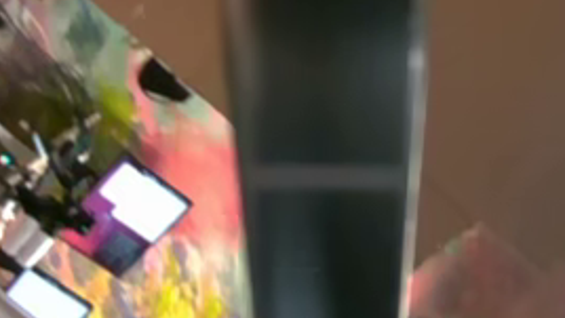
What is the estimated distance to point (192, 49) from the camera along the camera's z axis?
93.2 cm

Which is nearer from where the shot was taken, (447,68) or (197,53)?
(447,68)

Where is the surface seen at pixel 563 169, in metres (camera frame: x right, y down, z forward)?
(0.390, 0.014, 0.917)

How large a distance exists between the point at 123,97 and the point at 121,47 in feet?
0.612

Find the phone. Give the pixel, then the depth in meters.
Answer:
[329, 190], 0.045 meters

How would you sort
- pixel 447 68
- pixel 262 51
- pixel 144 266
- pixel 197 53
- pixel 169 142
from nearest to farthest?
pixel 262 51, pixel 447 68, pixel 197 53, pixel 169 142, pixel 144 266

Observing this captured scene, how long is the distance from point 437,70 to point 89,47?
1.922 m

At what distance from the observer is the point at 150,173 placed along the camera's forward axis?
2615 mm

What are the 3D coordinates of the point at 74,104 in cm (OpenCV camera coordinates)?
(-75.0, -19.7, 257.4)

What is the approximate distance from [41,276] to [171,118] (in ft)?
2.557

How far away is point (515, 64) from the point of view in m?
0.855

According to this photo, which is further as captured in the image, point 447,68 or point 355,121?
point 447,68

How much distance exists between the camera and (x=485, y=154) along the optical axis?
92.3cm

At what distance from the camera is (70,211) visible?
2114mm

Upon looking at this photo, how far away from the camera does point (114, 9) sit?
943 mm

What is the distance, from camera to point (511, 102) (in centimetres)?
88.1

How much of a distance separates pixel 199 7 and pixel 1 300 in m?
0.540

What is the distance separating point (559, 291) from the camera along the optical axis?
2.777m
